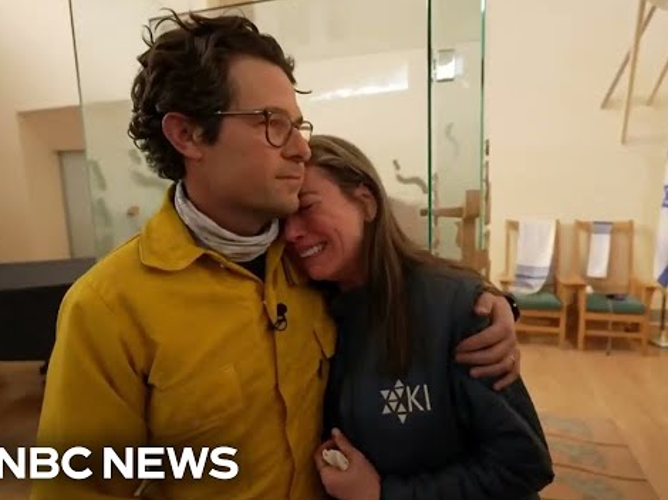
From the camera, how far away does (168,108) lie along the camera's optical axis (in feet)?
2.72

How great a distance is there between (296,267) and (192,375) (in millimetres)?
275

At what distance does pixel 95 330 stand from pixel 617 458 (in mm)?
2493

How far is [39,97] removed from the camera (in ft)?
16.4

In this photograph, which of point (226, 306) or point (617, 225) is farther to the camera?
point (617, 225)

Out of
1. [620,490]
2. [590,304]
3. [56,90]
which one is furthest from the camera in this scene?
[56,90]

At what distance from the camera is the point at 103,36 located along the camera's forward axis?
2214 mm

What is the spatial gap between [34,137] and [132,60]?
3725mm

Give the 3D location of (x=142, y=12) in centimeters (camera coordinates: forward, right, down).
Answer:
(217, -88, -110)

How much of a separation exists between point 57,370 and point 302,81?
1.55 metres

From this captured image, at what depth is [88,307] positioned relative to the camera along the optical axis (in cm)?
74

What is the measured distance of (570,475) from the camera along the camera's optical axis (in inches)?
83.9

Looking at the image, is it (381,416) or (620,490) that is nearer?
(381,416)

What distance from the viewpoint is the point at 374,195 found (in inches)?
34.9

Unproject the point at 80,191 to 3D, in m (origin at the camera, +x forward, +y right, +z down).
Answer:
(5.40, -2.85, -0.67)

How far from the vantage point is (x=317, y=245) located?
87 cm

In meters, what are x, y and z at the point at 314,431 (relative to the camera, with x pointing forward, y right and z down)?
(0.87, -0.03, 0.34)

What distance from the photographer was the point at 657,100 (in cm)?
358

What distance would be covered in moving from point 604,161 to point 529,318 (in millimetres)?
1502

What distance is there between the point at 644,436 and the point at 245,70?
2.76 metres

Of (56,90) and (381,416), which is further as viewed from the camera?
(56,90)

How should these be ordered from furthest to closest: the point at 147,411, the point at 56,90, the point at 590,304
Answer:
the point at 56,90 → the point at 590,304 → the point at 147,411

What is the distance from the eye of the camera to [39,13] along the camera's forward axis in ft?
15.8
